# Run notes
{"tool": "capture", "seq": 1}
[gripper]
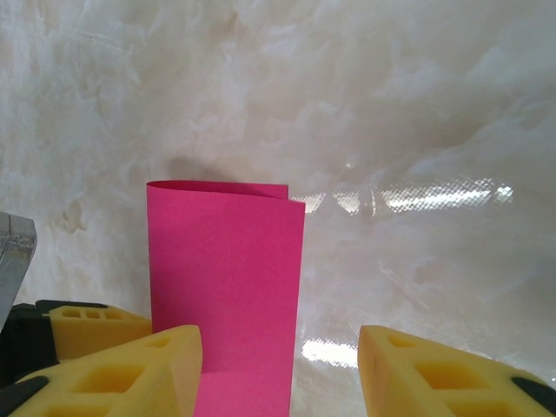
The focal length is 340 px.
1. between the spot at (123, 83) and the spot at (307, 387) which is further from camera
The spot at (123, 83)
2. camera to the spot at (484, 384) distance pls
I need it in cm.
6.2 cm
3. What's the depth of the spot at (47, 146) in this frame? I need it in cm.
30.8 cm
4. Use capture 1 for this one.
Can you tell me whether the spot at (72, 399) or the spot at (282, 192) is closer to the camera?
The spot at (72, 399)
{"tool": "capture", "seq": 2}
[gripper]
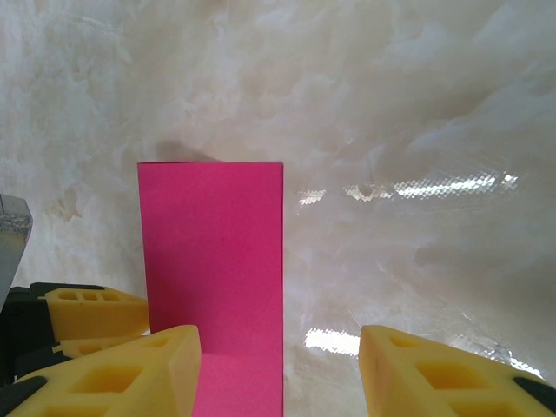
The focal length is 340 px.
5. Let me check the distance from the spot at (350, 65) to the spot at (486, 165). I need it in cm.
5.8 cm
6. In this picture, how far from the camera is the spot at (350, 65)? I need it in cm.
12.4 cm
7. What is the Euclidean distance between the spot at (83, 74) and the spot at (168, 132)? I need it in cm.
10.8 cm
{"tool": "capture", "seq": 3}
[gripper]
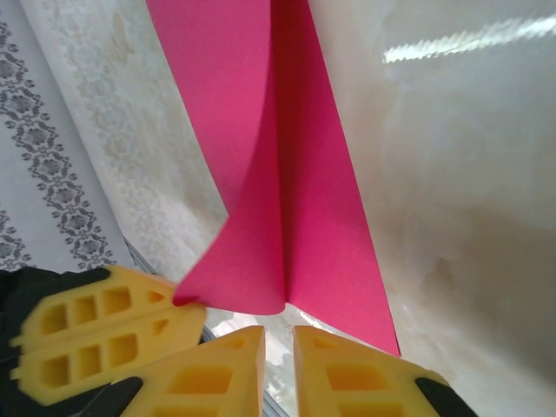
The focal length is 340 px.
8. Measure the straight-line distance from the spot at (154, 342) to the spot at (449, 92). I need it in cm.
11.9 cm
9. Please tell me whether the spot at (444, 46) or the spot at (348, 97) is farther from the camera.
The spot at (348, 97)
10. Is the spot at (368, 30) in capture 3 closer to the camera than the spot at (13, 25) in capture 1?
Yes
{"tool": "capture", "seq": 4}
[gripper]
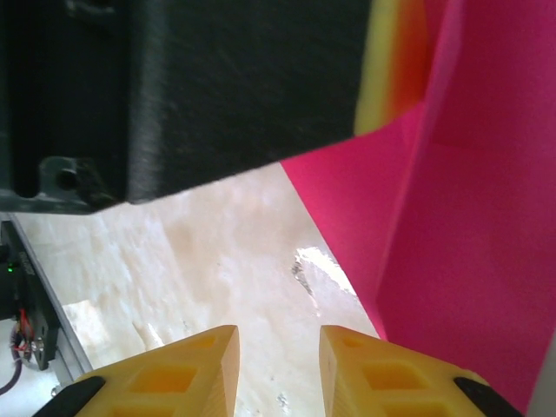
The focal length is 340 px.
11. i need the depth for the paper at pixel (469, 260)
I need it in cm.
9.1 cm
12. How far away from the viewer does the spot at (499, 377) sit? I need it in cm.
8.8 cm
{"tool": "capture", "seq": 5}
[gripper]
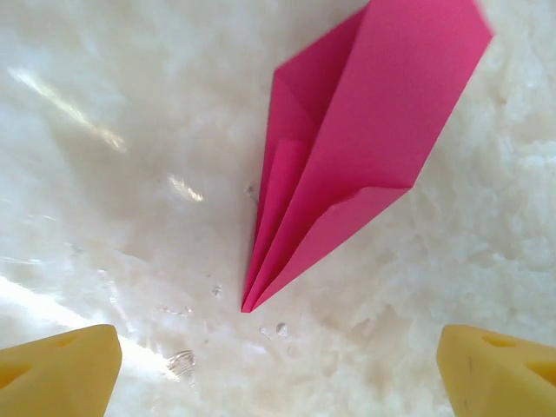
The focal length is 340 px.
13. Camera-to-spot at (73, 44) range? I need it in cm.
14.1 cm
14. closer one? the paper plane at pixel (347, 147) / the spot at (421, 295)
The paper plane at pixel (347, 147)
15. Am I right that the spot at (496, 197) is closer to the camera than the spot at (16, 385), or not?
No
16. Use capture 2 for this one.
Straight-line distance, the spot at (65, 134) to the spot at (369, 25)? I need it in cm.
25.7 cm
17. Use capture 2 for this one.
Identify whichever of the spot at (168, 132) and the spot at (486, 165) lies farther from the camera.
The spot at (168, 132)
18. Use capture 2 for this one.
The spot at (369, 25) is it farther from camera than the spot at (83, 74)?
No
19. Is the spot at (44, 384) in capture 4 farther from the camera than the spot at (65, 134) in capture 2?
Yes
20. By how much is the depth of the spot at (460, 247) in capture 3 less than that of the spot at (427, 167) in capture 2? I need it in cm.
3.4 cm
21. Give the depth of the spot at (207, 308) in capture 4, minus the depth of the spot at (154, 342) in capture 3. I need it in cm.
4.6 cm
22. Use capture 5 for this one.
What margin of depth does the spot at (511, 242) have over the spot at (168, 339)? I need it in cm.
9.6 cm
